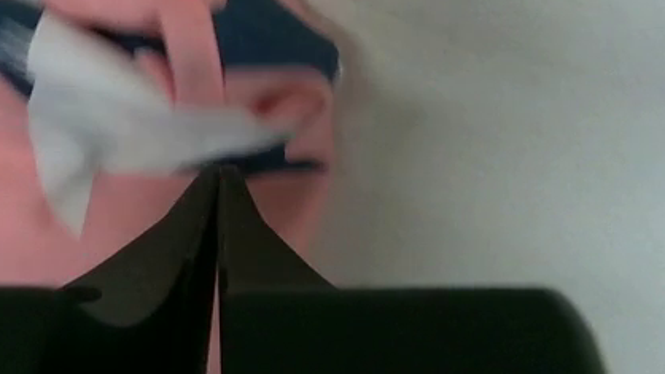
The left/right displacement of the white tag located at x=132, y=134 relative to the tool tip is 0.7 in to the left.
